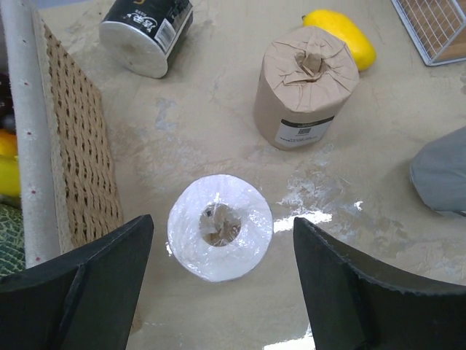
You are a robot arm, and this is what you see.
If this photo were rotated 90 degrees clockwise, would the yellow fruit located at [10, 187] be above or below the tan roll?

above

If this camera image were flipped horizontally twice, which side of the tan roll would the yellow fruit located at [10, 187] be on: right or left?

left

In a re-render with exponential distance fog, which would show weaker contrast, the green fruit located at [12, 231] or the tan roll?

the tan roll

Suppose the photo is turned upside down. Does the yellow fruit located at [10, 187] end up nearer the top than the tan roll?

yes

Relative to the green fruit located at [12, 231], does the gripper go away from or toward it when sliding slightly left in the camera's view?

toward

